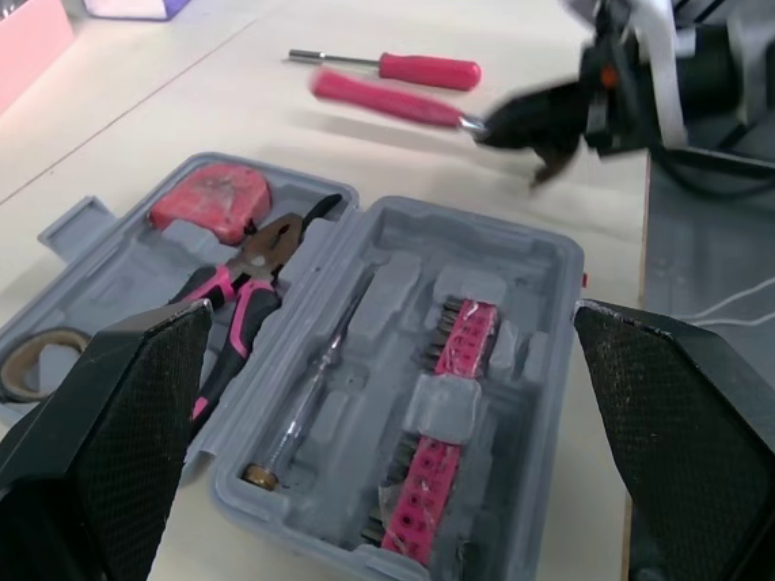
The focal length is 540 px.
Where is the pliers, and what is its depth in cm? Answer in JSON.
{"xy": [243, 280], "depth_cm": 27.9}
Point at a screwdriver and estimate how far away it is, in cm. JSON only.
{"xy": [421, 69], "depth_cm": 45.6}
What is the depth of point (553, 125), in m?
0.314
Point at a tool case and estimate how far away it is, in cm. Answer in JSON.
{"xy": [424, 255], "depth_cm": 29.5}
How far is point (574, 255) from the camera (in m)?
0.284
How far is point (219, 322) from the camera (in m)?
0.266
